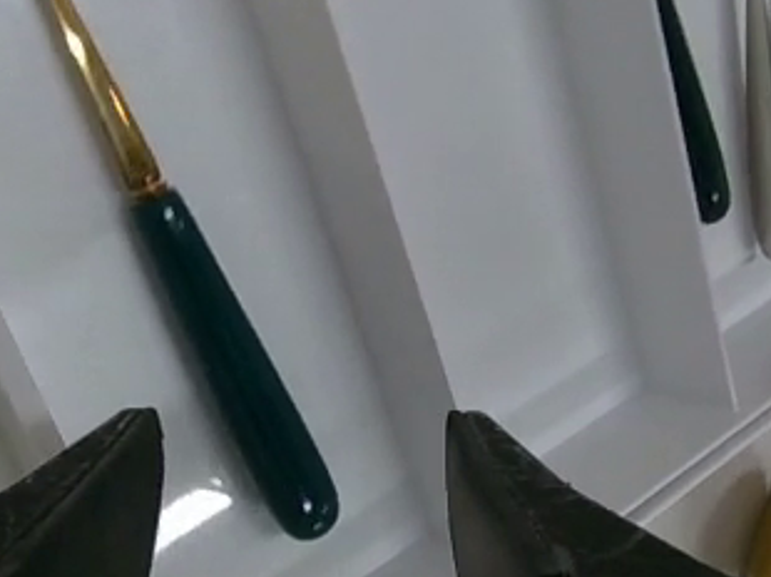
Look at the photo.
Should a planner that only sees the right half of the picture be able to grasp the green handle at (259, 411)?
(A) no
(B) yes
A
To move the green handle toward the middle of the image, do I slide it left or right?
(A) left
(B) right
B
